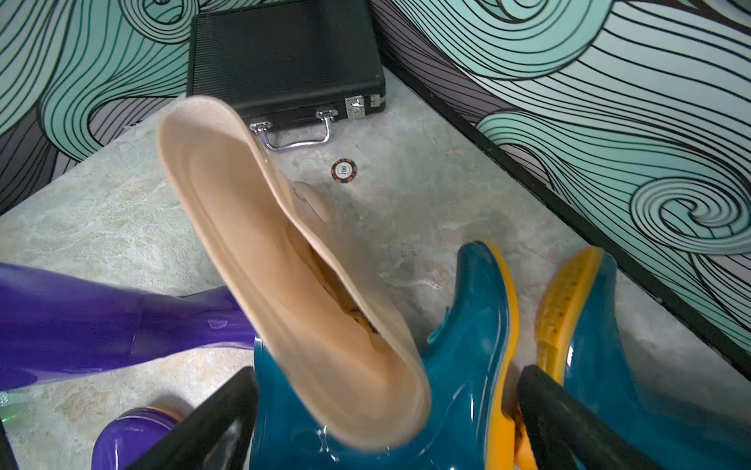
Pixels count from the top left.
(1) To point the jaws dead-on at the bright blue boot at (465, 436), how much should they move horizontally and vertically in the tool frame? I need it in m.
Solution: Right 0.082 m, down 0.200 m
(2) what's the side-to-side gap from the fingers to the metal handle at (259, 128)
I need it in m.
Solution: Left 0.199 m
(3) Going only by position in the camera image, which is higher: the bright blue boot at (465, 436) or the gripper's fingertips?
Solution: The gripper's fingertips
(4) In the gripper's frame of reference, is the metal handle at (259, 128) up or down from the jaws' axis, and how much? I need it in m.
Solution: Up 0.039 m
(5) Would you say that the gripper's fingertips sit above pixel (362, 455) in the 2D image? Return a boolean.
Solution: True
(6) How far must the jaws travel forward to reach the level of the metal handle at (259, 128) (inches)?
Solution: Around 15.0 in
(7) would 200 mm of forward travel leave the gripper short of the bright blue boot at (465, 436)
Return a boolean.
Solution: False
